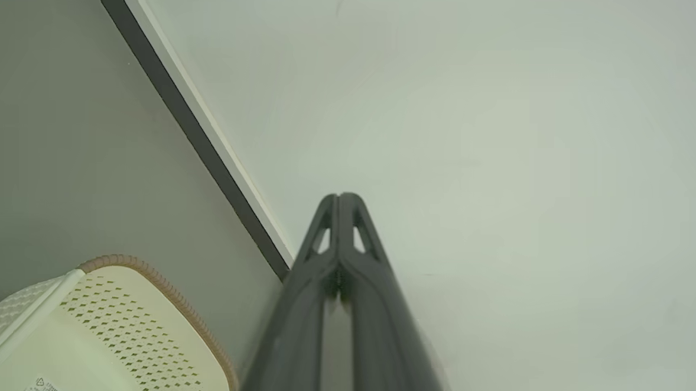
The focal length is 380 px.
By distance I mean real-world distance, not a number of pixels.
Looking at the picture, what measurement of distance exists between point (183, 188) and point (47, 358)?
33.3 centimetres

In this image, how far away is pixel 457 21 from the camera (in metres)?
0.533

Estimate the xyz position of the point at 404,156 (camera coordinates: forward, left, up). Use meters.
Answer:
(0.685, -0.104, 0.073)

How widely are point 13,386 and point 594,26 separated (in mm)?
853

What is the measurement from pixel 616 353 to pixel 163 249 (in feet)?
3.687

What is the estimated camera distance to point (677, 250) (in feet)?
2.583

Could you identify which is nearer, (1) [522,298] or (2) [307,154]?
(2) [307,154]

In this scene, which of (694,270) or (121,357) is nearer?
(121,357)

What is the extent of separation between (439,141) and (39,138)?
0.592m

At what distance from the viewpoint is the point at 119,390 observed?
0.481 meters

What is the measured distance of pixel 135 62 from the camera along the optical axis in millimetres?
603

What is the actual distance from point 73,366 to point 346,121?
20.65 inches

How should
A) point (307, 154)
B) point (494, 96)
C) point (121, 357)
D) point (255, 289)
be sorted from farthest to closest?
point (255, 289)
point (307, 154)
point (494, 96)
point (121, 357)

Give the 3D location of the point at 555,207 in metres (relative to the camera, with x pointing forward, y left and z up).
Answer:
(0.737, -0.406, -0.023)

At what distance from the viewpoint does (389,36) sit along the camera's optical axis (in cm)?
55.1

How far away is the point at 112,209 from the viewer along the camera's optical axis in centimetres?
52.3

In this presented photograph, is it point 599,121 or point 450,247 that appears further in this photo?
point 450,247

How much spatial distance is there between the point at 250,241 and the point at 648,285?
916mm

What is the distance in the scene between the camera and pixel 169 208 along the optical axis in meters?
0.621

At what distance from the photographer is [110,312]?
0.453 meters

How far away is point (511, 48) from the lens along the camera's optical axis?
0.552m

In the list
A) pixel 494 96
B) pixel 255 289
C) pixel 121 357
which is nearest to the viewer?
pixel 121 357

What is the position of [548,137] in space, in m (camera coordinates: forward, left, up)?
(0.644, -0.342, 0.099)
